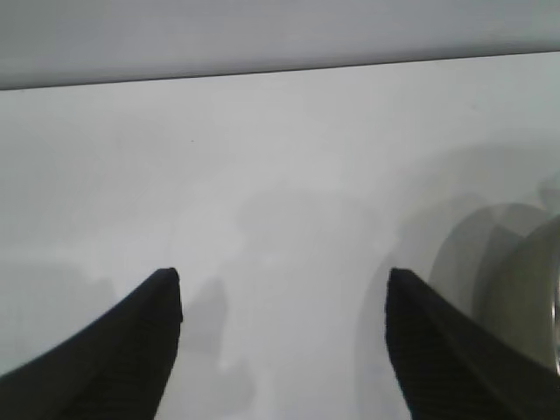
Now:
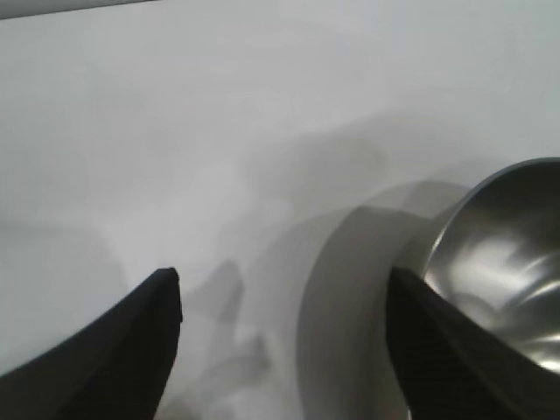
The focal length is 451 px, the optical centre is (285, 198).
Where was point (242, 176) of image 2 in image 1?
[254, 245]
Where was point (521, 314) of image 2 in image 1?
hidden
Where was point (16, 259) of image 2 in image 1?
[32, 315]
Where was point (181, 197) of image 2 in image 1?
[194, 262]
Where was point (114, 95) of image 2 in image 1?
[141, 163]
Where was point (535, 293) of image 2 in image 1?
hidden
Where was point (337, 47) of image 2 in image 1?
[349, 129]
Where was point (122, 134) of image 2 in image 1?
[144, 199]
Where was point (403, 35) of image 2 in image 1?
[410, 122]
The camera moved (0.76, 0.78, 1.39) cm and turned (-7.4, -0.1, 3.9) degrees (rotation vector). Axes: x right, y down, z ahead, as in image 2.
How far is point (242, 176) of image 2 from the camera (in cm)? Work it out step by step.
In image 1: (254, 245)
Lens distortion: small
Corrected for the turn = (254, 245) rotated by (7.4, 0.1, -3.9) degrees = (256, 189)
Parallax in x = 256 - 242 = 14 px
Pixels from centre = 256 - 285 = -29 px
Depth = (focal length * move right - pixels from centre * move ahead) / parallax = (451 * 0.76 - (-29) * 1.39) / 14 = (342.76 - (-40.31)) / 14 = 383.07 / 14 = 27.4 cm
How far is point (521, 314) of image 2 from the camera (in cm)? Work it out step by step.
In image 1: hidden, so can't triangulate
Estimated depth: about 31.3 cm
